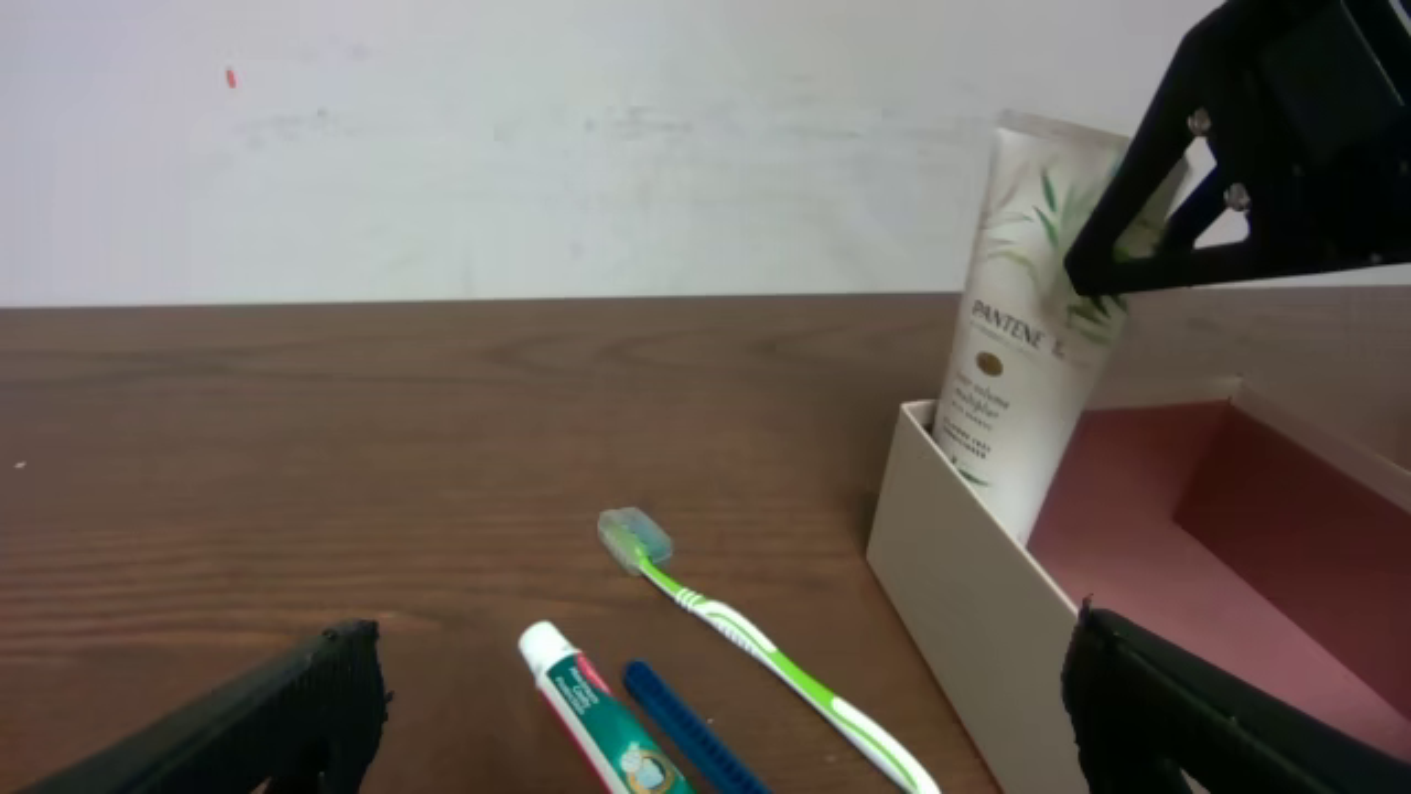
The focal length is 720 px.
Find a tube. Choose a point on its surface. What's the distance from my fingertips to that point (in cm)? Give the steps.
Where the fingertips would meet: at (704, 653), depth ≈ 9.5 cm
Tube: at (1037, 331), depth ≈ 24.6 cm
Ahead = object depth − fingertip depth = 24.6 − 9.5 = 15.1 cm
Right of the fingertips ≈ 11.3 cm
Down from the fingertips ≈ -5.7 cm
Straight-line distance = √(ahead² + right² + down²) = √(15.1² + 11.3² + (-5.7)²) = 19.7 cm
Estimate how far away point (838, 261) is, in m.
0.639
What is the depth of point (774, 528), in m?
0.375
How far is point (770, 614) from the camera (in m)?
0.324
